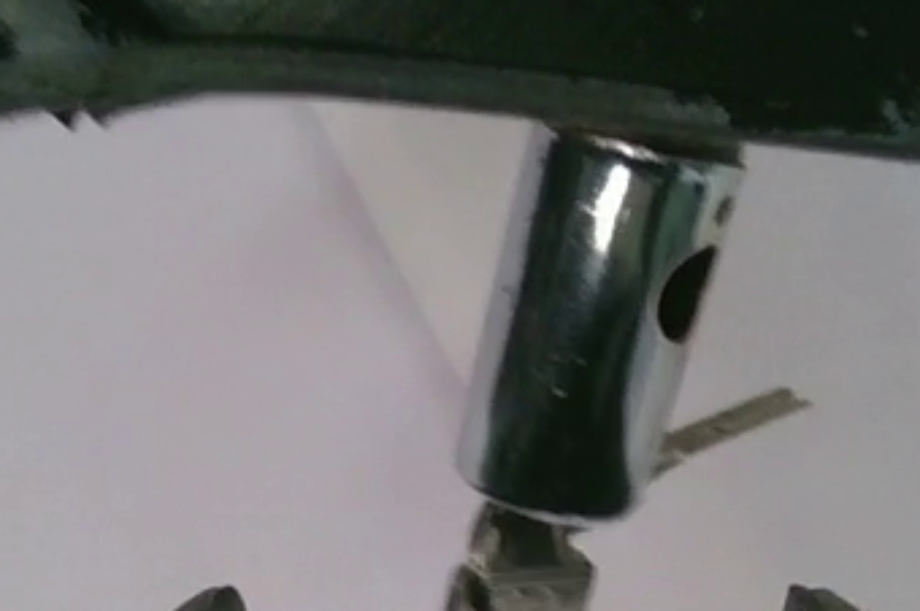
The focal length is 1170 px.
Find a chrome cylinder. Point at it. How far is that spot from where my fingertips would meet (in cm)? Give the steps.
Where the fingertips would meet: pixel (515, 610), depth ≈ 14.9 cm
Chrome cylinder: pixel (621, 204), depth ≈ 10.9 cm
Forward = object depth - fingertip depth = 10.9 - 14.9 = -4.0 cm
Right of the fingertips ≈ 1.0 cm
Down from the fingertips ≈ -4.3 cm
Straight-line distance = √(forward² + right² + down²) = √((-4.0)² + 1.0² + (-4.3)²) = 6.0 cm
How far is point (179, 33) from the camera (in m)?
0.086
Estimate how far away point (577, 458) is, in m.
0.121
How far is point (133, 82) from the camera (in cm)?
8.4
